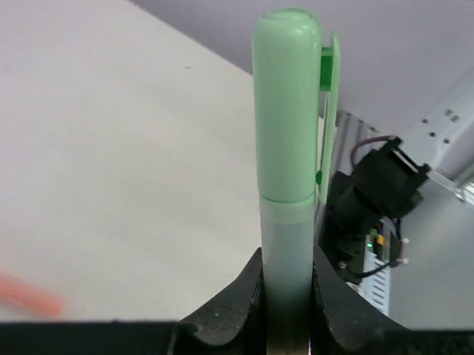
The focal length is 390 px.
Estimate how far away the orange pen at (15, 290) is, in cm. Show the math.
True size ≈ 2.1 cm
Edge pixels: (10, 304), (20, 279)
Size in pixels = √((20 − 10)² + (304 − 279)²) = 27 px
Depth = focal length × true size ÷ size in pixels = 390 × 2.1 ÷ 27 = 30.3 cm
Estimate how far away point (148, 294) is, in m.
0.371
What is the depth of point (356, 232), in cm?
53.4
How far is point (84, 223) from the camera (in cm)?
38.1
